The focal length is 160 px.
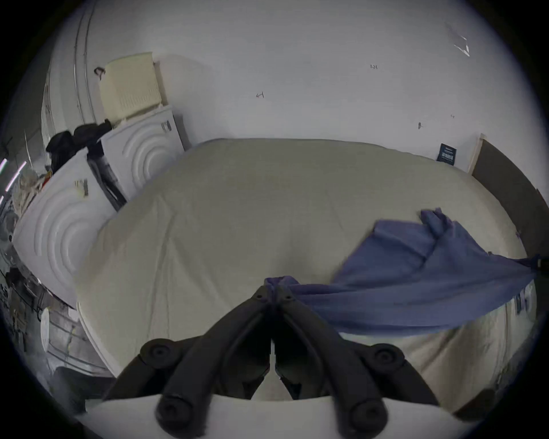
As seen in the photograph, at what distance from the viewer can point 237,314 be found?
7.4cm

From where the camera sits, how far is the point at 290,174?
512 mm

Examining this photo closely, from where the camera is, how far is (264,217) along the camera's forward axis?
37.4 centimetres

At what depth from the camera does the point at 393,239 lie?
266mm

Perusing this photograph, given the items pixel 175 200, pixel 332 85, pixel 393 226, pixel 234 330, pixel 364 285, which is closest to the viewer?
pixel 234 330

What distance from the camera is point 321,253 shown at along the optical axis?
291 mm

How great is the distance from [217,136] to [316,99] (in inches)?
27.13

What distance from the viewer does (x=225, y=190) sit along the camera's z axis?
0.472m

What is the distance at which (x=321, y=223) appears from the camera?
13.60 inches

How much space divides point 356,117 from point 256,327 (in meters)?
1.013

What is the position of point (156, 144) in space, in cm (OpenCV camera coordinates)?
(-71.0, -45.6, 73.5)

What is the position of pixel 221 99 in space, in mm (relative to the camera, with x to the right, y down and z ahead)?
(-334, -759, 797)

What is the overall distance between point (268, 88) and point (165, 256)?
3.088 feet

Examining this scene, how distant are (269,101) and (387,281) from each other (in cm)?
98.6

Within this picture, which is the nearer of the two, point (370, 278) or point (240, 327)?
point (240, 327)

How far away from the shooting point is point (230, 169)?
22.73 inches

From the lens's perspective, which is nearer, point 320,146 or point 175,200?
point 175,200

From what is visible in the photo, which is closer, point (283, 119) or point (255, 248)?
point (255, 248)

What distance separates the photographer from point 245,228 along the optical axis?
0.353 metres

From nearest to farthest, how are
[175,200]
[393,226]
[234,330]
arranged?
[234,330] < [393,226] < [175,200]

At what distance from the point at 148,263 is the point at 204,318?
21.0 centimetres

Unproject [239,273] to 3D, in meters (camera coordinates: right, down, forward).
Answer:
(-0.065, 0.097, 0.277)

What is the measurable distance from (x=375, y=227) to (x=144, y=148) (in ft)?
3.588
